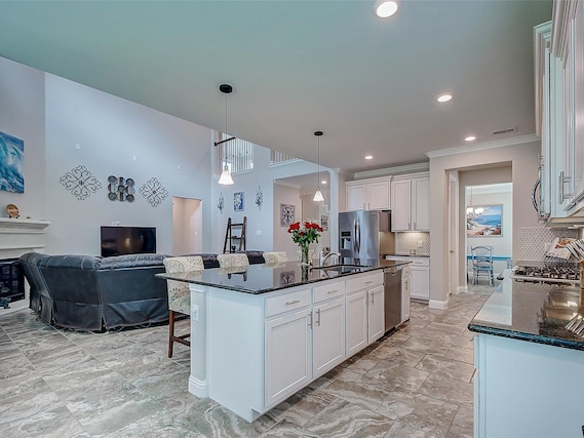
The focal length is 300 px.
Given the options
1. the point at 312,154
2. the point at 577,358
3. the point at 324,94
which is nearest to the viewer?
the point at 577,358

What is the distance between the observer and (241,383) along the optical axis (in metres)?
2.04

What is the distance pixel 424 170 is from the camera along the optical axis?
5618 millimetres

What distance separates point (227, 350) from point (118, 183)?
630 centimetres

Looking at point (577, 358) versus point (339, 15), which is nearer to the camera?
point (577, 358)

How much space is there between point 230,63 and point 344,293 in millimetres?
2161

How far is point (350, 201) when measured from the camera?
6.24 metres

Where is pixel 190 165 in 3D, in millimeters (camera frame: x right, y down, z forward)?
(-2898, -1524, 8570)

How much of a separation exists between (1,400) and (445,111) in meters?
4.65

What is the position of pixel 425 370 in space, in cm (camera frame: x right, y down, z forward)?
(120, 137, 272)

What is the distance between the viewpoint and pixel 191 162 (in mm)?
8602

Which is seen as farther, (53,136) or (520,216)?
(53,136)

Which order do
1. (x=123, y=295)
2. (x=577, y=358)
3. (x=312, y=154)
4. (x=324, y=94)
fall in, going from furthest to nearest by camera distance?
(x=312, y=154) → (x=123, y=295) → (x=324, y=94) → (x=577, y=358)

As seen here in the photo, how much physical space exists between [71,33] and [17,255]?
4.80 metres

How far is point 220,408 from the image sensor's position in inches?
84.2

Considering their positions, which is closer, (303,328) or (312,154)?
(303,328)

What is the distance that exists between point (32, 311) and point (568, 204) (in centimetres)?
642

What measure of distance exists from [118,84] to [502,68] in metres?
3.22

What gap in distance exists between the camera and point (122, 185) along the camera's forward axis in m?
7.06

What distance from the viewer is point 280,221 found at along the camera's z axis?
25.7 ft

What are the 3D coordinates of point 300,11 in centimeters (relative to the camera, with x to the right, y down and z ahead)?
(5, -124, 179)

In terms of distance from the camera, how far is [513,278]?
8.22 feet

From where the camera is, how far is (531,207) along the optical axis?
4040 millimetres
